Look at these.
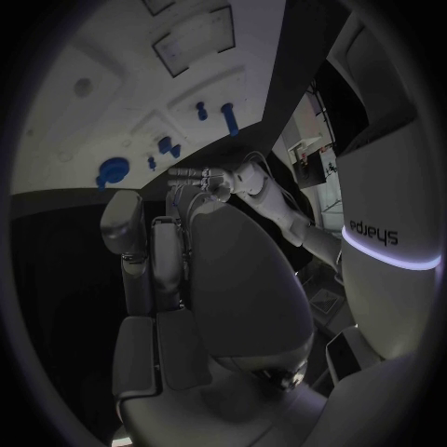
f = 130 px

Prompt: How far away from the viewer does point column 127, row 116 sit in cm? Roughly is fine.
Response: ~11 centimeters

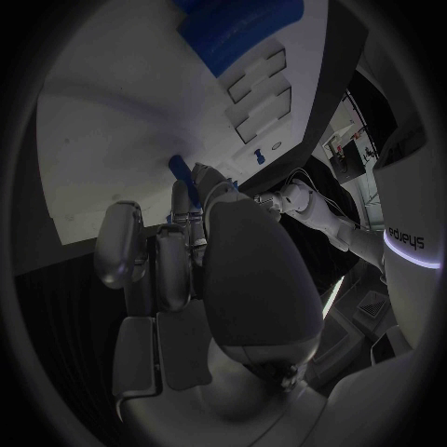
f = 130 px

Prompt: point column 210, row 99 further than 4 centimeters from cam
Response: yes

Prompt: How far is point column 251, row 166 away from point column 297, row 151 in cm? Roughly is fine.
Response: ~20 centimeters

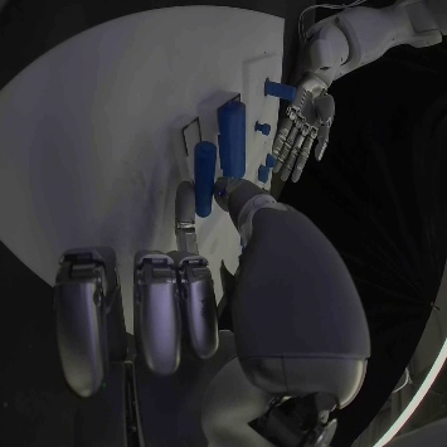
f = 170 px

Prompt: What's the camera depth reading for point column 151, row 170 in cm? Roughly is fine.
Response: ~12 centimeters

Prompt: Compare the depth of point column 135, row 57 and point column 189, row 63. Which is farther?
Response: point column 189, row 63

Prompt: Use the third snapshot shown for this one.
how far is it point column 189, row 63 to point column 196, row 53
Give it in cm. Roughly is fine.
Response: ~1 centimeter

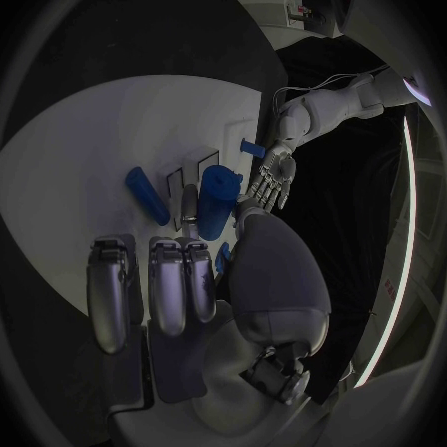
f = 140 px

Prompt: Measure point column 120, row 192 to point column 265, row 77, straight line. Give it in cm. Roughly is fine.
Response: ~38 centimeters

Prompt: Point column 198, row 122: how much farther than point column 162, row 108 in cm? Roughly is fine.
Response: ~4 centimeters

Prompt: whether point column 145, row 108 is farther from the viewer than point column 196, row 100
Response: no

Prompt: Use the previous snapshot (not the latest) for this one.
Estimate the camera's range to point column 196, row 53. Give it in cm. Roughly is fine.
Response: ~11 centimeters

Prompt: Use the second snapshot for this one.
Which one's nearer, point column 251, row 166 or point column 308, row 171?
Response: point column 251, row 166

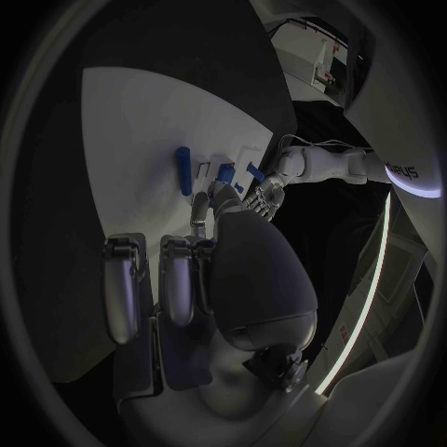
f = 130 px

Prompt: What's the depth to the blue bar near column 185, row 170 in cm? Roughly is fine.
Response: ~13 centimeters

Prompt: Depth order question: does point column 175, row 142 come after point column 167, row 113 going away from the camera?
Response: yes

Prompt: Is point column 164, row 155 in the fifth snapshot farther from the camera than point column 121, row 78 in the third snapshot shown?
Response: yes

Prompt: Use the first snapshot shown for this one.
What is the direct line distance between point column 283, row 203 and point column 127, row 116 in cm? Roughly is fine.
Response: ~48 centimeters

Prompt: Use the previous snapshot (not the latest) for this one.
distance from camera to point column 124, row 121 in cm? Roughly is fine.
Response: ~7 centimeters

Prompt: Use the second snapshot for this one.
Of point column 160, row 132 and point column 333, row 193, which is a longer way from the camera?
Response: point column 333, row 193

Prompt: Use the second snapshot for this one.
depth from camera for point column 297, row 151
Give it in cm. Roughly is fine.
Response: ~33 centimeters

